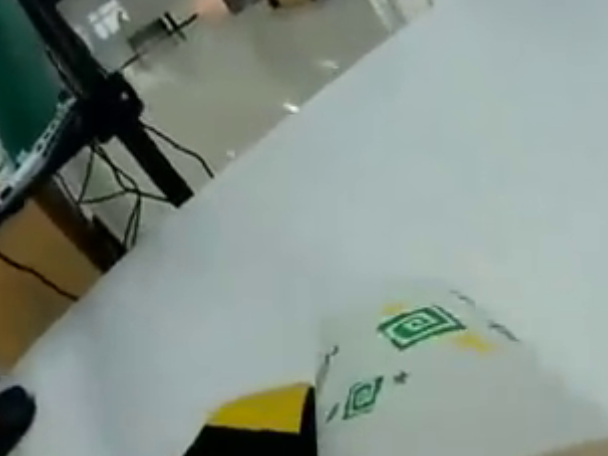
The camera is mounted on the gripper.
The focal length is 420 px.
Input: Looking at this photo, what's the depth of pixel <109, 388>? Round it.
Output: Its depth is about 32 cm.
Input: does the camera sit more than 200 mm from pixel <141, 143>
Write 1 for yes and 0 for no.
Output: 1
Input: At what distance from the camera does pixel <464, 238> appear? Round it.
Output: Approximately 27 cm.
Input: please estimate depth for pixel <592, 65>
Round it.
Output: 31 cm or so.
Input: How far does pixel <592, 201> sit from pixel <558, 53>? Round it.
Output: I'd say 22 cm.
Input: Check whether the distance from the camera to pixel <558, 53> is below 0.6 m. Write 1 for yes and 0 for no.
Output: 1
